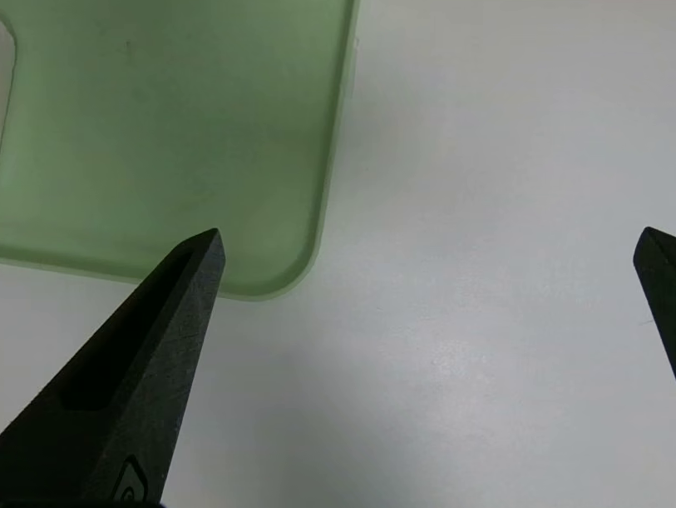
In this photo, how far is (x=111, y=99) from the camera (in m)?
0.281

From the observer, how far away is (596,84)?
11.28 inches

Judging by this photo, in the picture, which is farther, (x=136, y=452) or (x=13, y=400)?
(x=13, y=400)

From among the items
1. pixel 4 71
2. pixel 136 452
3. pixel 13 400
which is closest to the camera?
pixel 136 452

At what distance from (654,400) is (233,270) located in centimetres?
25.2

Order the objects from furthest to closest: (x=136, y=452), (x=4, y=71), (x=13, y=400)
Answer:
(x=13, y=400)
(x=4, y=71)
(x=136, y=452)

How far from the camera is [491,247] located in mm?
291

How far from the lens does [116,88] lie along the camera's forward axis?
28.0 centimetres

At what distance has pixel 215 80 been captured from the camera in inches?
11.07

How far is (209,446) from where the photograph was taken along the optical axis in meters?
0.297

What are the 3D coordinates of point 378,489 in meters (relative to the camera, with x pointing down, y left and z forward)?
(0.133, -0.023, 0.300)

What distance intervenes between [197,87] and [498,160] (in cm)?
16.1

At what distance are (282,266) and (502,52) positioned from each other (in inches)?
6.45

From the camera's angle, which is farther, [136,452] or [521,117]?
[521,117]

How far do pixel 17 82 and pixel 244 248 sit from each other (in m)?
0.136

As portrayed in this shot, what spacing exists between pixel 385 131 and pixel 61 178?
0.166m

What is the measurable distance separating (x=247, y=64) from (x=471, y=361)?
0.197 metres

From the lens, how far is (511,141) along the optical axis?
288mm

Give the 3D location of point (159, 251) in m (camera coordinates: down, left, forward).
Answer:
(-0.001, 0.092, 0.287)

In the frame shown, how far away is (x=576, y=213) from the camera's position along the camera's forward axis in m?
0.291

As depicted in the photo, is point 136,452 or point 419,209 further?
point 419,209

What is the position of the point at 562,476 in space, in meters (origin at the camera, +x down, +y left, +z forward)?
(0.130, -0.131, 0.301)

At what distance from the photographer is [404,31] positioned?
28.3 cm
